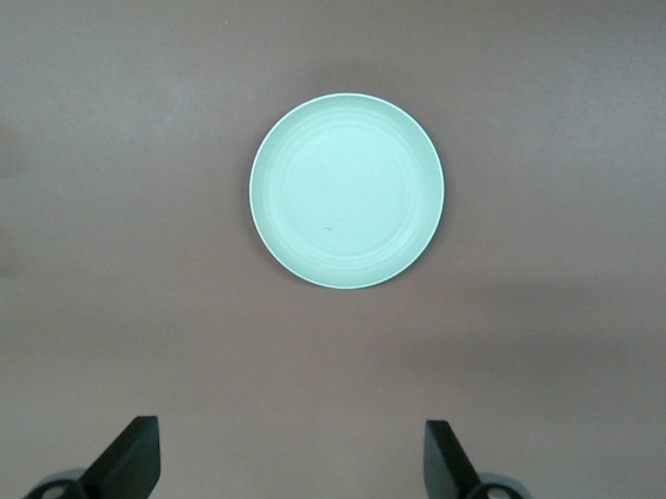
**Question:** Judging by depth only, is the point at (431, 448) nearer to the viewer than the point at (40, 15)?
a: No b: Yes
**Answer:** b

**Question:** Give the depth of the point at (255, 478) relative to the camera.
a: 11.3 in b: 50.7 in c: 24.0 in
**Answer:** c

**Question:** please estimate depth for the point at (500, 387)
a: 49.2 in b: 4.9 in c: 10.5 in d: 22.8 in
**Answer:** d

